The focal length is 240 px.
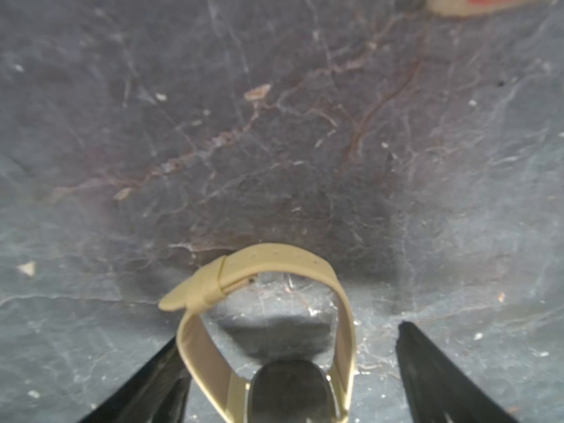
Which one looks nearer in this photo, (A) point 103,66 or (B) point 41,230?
(A) point 103,66

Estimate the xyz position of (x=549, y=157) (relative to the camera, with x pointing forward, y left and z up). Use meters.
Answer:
(0.076, -0.093, 0.018)

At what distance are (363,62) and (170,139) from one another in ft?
0.202

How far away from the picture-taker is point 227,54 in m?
0.065

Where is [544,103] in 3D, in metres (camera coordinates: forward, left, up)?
(0.068, -0.083, 0.032)

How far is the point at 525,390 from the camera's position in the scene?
0.479 feet

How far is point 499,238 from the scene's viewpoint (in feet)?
0.303

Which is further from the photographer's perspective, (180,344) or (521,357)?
(521,357)

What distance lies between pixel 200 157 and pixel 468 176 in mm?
93

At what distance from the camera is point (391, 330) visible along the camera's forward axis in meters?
0.123

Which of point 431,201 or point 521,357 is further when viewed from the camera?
point 521,357

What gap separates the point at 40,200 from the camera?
0.275 feet

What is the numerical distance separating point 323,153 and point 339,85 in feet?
0.064

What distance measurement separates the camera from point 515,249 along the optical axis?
94 mm

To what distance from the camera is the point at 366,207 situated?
8.7 centimetres

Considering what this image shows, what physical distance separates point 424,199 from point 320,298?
0.061 meters

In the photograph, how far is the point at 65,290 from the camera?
10.4 cm
